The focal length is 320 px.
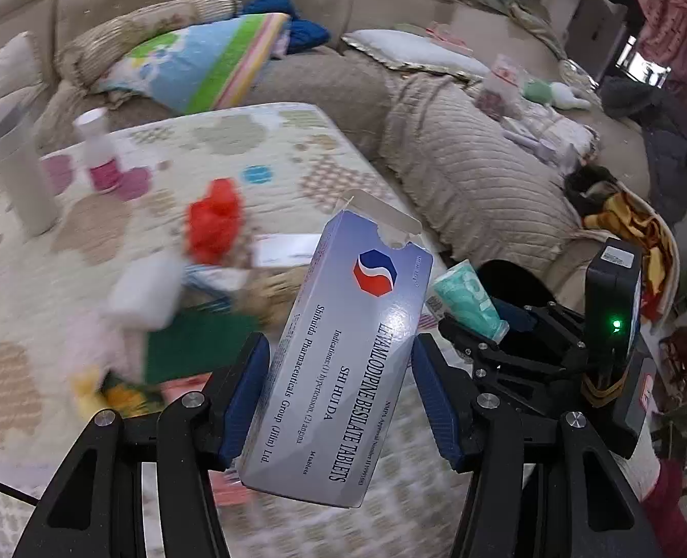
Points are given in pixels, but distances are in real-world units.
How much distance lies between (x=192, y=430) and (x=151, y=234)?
30.7 cm

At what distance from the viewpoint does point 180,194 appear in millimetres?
344

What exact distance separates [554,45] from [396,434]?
6.091 ft

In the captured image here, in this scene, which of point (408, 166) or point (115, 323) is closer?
point (115, 323)

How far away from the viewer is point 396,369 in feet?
0.37

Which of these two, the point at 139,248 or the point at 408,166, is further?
the point at 408,166

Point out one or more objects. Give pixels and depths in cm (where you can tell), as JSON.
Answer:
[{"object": "white tube", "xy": [20, 172]}, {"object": "pink-capped bottle", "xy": [99, 151], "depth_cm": 27.5}, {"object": "silver-blue medicine box", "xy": [345, 366], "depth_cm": 10.7}, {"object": "striped pillow", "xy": [202, 65], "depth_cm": 70.7}, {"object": "beige sofa", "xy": [472, 177], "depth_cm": 88.5}]

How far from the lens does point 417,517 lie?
20.5 centimetres

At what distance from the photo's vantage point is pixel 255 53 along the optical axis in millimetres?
793

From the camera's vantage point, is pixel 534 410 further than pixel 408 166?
No

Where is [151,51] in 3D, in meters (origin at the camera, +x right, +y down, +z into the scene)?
(-0.572, -0.671, 0.620)

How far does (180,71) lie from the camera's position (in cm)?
67.6

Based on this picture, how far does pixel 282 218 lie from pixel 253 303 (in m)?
0.13

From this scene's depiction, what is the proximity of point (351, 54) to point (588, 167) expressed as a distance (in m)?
1.24

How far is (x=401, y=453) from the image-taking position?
239 millimetres

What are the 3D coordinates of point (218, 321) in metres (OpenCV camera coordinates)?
(-0.102, 0.036, 0.242)

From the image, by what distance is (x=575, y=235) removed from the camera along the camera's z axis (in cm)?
63.9

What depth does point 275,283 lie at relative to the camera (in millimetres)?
263
